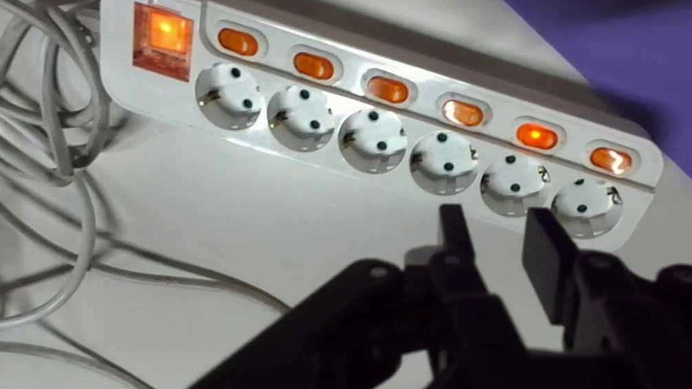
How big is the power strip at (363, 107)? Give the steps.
Actual size ≈ 31.5 cm
Endpoints: (101, 26), (652, 197)
Size in pixels = √((652 − 101)² + (197 − 26)²) = 577 px
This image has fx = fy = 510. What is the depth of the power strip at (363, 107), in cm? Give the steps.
Distance from the camera = focal length × actual size ÷ size in pixels = 510 × 31.5 ÷ 577 = 27.8 cm
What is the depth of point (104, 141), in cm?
32.4
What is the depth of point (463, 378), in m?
0.086
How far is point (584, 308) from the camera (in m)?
0.115
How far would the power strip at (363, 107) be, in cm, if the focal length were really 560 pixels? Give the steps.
Distance from the camera = focal length × actual size ÷ size in pixels = 560 × 31.5 ÷ 577 = 30.6 cm
